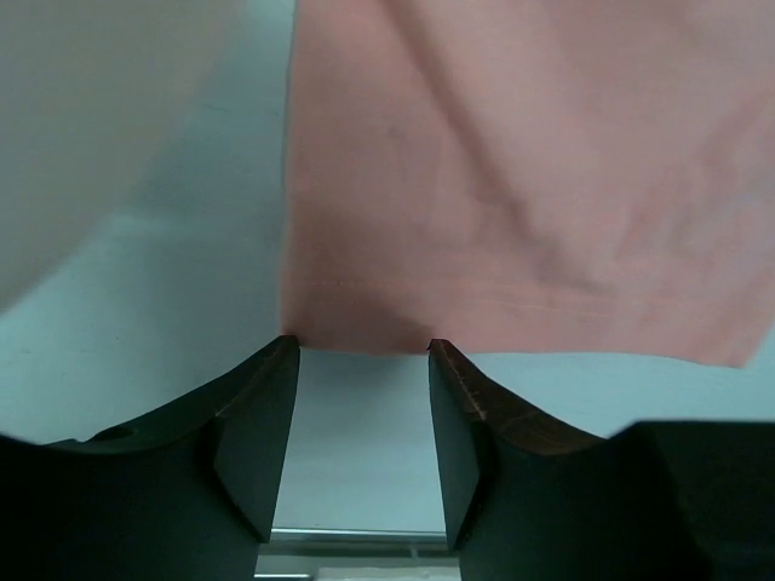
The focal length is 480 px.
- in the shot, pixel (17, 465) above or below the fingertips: Below.
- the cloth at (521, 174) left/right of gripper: Right.
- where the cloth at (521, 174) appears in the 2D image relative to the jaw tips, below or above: Above.
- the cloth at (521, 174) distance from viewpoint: 13.0 centimetres.
